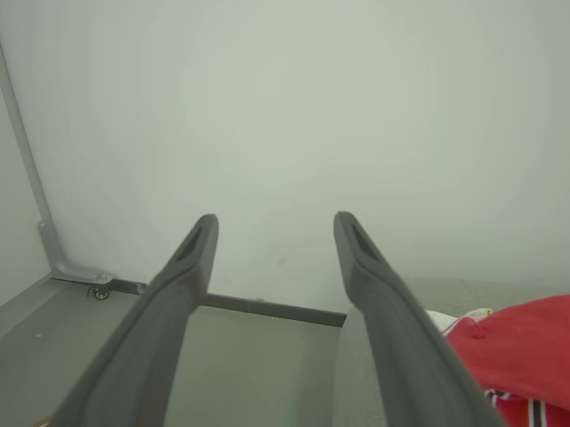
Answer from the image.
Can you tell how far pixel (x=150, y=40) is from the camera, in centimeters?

approx. 65.7 centimeters

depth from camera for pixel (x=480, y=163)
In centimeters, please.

approx. 62.6 centimeters

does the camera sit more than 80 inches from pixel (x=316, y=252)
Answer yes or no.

no

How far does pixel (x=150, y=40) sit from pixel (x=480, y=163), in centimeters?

approx. 75.0 centimeters

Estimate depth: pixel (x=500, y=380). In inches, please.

approx. 6.8 inches

